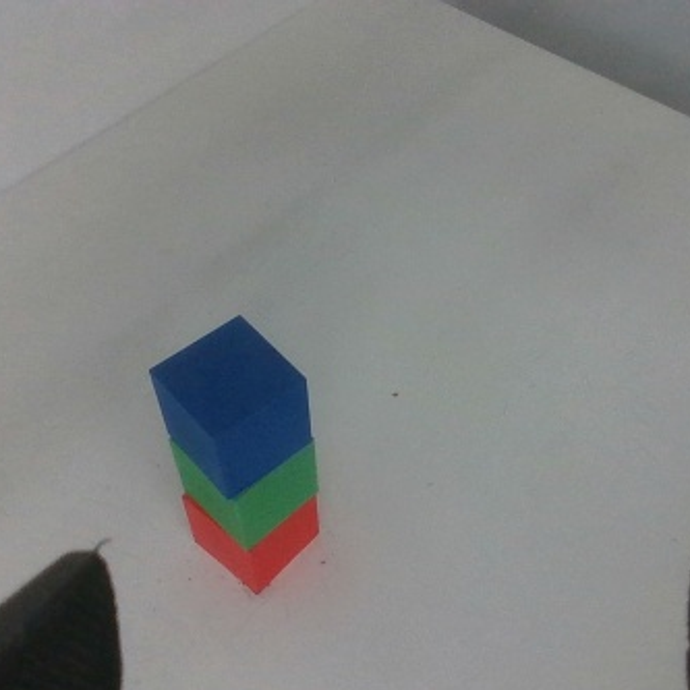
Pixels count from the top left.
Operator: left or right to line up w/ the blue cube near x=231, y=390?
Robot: Left
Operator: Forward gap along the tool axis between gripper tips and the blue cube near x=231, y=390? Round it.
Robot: 0.29 m
